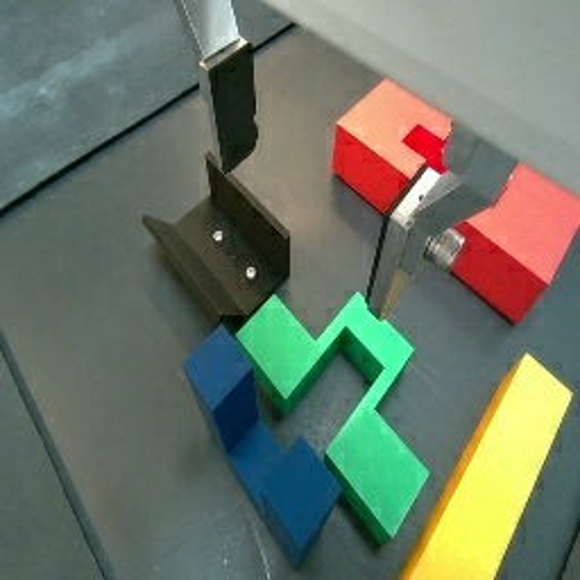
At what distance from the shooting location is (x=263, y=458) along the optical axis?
24.6 cm

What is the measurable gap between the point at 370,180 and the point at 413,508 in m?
0.246

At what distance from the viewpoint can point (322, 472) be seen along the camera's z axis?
181 millimetres

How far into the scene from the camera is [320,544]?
25.6 centimetres

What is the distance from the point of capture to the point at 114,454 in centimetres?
28.2

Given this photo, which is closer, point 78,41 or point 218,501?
point 218,501

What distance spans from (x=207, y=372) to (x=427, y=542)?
16.5cm

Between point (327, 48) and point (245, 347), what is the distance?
1.374 feet

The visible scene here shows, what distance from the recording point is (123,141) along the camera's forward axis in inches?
17.68

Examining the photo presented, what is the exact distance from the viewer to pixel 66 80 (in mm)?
419

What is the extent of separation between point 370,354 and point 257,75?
0.369 m

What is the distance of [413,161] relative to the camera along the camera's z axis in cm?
35.6

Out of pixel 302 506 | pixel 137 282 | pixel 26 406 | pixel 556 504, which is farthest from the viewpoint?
pixel 137 282

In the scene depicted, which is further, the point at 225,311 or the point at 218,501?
the point at 225,311

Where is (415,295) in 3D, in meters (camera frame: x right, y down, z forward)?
(0.131, 0.004, 0.350)

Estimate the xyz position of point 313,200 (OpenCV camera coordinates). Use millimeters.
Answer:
(35, -77, 405)

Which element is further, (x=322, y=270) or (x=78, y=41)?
(x=78, y=41)

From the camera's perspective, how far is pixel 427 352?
0.324 m

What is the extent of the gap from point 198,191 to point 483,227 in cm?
29.9

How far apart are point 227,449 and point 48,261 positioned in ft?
0.856

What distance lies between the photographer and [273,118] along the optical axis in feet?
1.542

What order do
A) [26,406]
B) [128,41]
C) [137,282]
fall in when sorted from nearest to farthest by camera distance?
[26,406] → [137,282] → [128,41]

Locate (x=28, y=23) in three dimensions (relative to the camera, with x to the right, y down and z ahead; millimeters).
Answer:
(-290, -227, 399)
